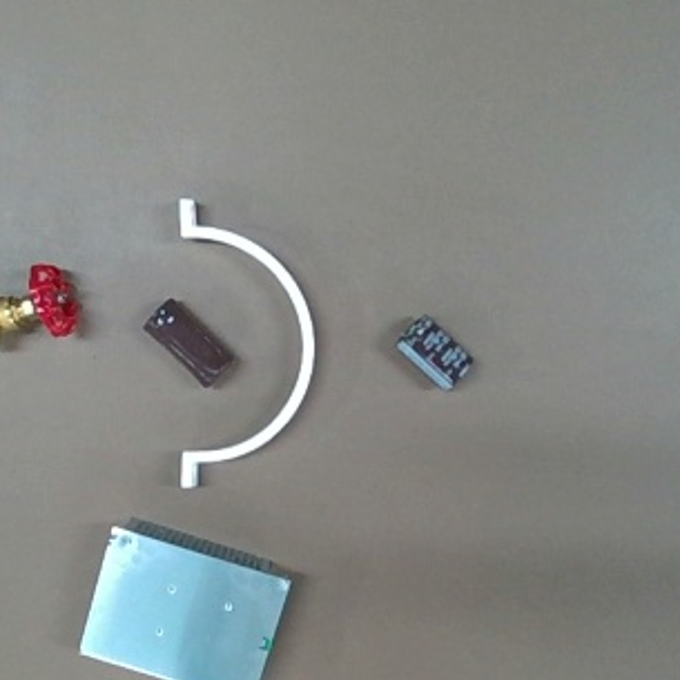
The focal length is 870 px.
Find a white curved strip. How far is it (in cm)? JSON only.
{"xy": [192, 232], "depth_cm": 58.4}
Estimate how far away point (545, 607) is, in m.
0.633
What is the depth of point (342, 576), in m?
0.638
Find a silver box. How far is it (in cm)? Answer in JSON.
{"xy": [188, 607], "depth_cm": 60.9}
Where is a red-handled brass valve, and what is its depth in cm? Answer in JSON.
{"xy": [50, 304], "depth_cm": 57.2}
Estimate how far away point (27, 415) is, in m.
0.631
